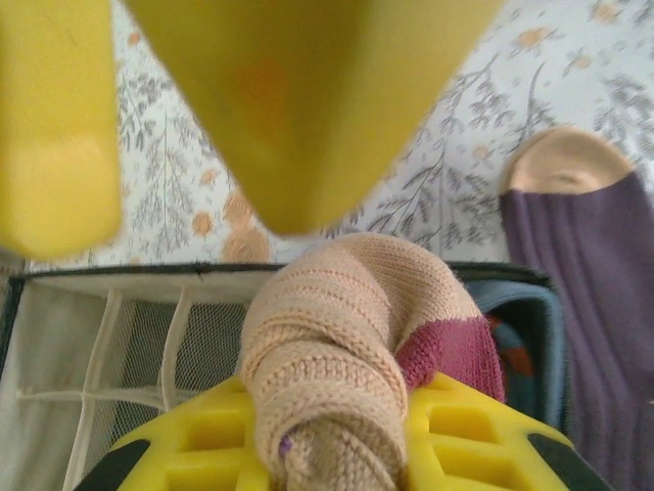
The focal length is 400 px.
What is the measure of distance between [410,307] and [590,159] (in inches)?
8.25

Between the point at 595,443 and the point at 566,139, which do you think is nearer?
the point at 595,443

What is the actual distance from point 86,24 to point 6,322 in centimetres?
27.1

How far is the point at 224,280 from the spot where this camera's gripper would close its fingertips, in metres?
0.139

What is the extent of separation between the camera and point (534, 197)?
0.785ft

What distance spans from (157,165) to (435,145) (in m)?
0.268

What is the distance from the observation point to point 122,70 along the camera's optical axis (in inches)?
18.00

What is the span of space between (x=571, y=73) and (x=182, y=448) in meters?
0.315

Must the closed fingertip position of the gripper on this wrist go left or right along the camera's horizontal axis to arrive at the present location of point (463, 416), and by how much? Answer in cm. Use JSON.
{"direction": "right", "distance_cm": 2.2}

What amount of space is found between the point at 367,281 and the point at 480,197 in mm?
203

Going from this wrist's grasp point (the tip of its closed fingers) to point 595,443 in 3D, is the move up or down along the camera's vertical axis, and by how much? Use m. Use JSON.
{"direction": "down", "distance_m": 0.066}

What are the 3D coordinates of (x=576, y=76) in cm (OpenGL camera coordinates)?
(16.7, 11.5, -26.7)

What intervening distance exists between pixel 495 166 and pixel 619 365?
0.457 feet

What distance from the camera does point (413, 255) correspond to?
0.319 feet

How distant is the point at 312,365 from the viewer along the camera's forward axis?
6.2 cm

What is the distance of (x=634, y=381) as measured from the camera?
0.202 meters

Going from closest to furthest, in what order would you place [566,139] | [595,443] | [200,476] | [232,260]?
[200,476]
[595,443]
[566,139]
[232,260]

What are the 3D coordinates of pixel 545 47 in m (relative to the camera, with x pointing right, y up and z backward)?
(0.152, 0.141, -0.280)

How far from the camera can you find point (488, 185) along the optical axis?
0.269 m

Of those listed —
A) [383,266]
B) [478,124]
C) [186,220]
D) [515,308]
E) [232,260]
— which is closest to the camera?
[383,266]

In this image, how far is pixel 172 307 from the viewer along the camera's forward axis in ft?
1.077

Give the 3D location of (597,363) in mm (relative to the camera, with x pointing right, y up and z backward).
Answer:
(141, -62, -208)

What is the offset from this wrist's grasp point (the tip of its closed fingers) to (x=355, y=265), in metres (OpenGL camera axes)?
(0.004, 0.030, -0.003)

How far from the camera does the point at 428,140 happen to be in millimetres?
294

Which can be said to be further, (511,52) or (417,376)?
(511,52)

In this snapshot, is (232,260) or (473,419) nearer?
(473,419)

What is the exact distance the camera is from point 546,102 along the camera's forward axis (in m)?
0.269
